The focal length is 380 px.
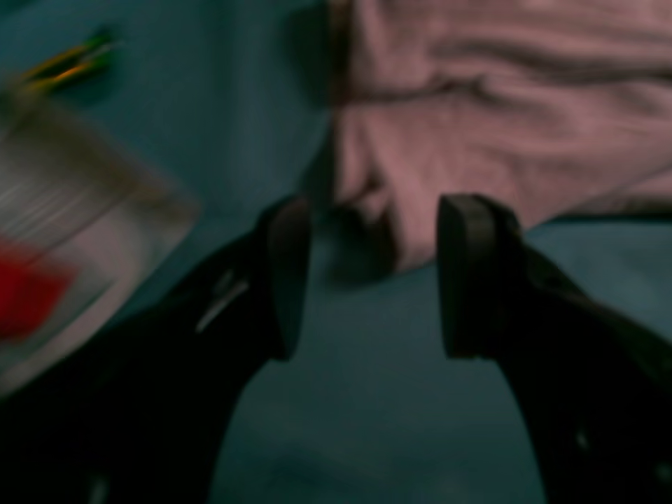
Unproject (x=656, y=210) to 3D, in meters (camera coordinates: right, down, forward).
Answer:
(0.210, -0.027, 0.223)

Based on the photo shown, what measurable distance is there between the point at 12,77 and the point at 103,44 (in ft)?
0.156

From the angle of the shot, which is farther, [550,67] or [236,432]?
[550,67]

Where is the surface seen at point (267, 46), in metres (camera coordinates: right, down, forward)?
(-0.040, -0.124, 0.238)

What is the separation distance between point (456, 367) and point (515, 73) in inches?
7.60

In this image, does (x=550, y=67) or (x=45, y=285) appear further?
(x=550, y=67)

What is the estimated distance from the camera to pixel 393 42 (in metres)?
0.241

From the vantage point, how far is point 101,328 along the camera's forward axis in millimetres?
195

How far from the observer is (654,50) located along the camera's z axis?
24.8 cm

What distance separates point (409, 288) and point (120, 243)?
0.489ft

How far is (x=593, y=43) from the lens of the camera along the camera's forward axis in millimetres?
246

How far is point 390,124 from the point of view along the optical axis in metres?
0.227

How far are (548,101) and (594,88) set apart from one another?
4.0 cm

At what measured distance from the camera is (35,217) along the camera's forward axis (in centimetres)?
20.5

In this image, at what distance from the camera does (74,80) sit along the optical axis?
0.733 ft

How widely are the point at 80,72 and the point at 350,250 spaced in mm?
174

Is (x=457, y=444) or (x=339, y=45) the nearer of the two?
(x=457, y=444)

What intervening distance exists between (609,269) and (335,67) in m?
0.209

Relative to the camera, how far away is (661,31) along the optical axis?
254 mm

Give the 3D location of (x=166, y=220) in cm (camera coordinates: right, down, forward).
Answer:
(-8.6, -1.6, 20.8)

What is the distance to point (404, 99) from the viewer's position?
23.3cm
